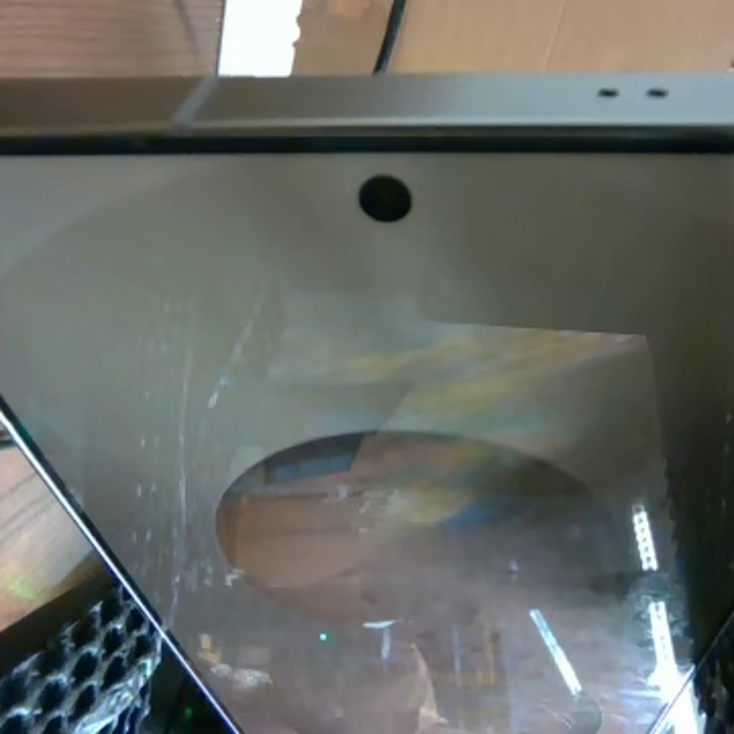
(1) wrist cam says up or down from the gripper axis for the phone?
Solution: up
